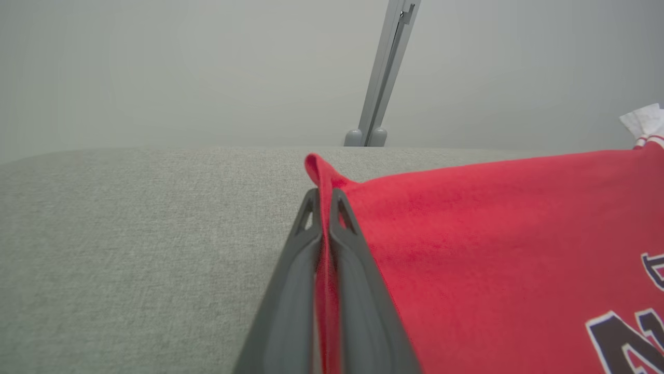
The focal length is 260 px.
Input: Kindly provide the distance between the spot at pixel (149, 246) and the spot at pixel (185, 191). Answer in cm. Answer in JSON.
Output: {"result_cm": 5.9}
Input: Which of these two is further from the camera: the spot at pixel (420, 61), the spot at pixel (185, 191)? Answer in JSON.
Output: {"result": "spot at pixel (420, 61)"}
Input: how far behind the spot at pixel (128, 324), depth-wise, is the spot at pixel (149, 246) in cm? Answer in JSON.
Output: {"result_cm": 3.9}
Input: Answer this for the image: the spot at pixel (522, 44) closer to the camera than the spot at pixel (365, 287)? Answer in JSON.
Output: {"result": false}
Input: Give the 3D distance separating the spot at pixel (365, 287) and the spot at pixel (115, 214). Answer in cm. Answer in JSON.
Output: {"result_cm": 21.0}
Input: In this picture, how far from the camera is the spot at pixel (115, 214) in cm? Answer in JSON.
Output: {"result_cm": 18.7}
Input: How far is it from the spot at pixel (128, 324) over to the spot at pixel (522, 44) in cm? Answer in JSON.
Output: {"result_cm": 78.2}
